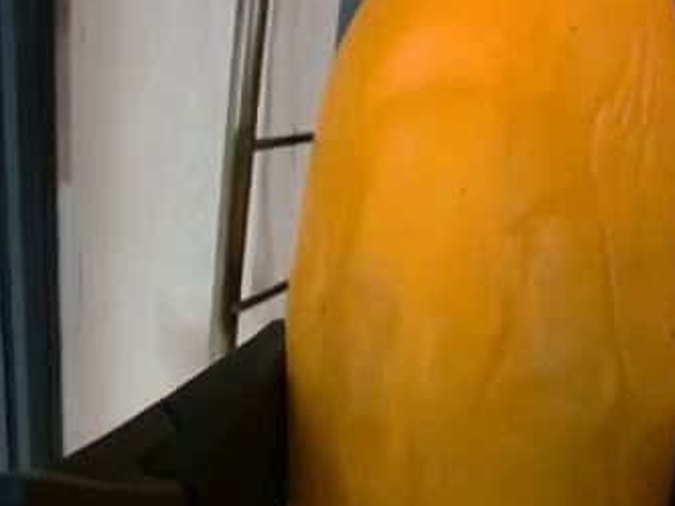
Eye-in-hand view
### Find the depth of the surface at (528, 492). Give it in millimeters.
The surface at (528, 492) is at a depth of 69mm.

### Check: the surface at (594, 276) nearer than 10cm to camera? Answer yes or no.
Yes.

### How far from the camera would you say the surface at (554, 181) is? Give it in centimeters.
The surface at (554, 181) sits 6.7cm from the camera.

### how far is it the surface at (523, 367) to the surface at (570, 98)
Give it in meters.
The actual distance between the surface at (523, 367) and the surface at (570, 98) is close to 0.029m.

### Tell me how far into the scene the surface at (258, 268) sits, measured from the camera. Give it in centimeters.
The distance between the lens and the surface at (258, 268) is 25.7cm.

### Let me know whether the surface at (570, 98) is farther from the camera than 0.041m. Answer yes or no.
Yes.

